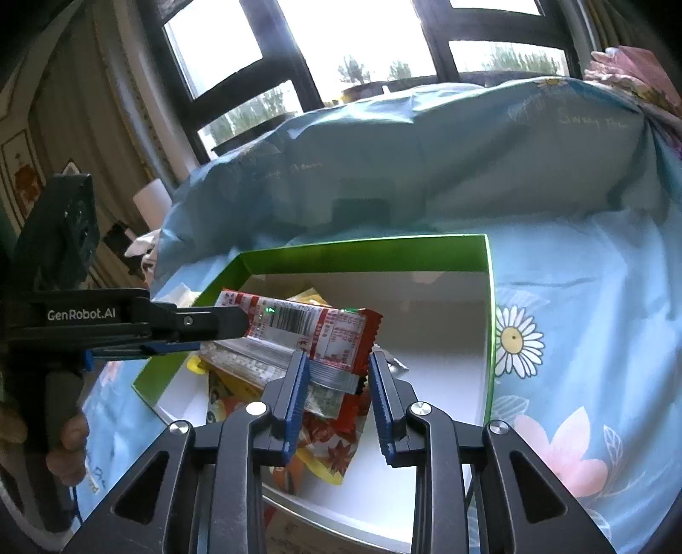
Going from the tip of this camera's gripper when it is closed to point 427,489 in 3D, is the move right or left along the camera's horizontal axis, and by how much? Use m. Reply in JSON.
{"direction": "right", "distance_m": 0.020}

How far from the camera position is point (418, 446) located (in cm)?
6.8

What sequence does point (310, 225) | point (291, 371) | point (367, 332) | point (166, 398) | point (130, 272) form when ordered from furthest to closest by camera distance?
point (130, 272), point (310, 225), point (166, 398), point (367, 332), point (291, 371)

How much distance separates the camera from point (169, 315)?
4.01 inches

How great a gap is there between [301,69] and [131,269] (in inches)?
49.43

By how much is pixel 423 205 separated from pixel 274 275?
8.93 inches

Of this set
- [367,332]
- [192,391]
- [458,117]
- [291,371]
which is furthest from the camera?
[458,117]

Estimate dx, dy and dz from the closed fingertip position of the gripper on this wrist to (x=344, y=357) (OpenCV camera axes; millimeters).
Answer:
(2, -6, -11)

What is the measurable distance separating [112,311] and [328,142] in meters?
0.42

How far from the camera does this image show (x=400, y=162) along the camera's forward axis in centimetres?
35.8

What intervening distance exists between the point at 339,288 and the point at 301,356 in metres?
0.16

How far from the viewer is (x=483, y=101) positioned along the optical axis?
0.27m

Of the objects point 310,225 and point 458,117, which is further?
point 310,225

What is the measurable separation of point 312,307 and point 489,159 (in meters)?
0.35

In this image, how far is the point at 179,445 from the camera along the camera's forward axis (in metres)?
0.06

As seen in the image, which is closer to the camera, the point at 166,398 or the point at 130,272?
the point at 166,398

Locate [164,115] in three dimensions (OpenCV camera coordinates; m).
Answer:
(-0.853, -0.862, 0.855)

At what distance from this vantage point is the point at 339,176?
0.41m

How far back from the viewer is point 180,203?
1.997 ft

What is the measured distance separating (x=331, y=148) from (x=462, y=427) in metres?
0.43

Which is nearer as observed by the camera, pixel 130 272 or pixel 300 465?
pixel 300 465

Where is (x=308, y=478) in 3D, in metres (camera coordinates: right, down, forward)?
(-0.021, 0.129, 0.148)

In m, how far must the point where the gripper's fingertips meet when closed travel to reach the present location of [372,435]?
0.07

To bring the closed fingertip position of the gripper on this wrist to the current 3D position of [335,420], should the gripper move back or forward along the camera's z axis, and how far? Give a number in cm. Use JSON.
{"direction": "back", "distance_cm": 2.0}

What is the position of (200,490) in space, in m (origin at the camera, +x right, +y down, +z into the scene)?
(-0.042, 0.060, 0.055)

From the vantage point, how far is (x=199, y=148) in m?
1.08

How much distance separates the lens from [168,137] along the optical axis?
92.9cm
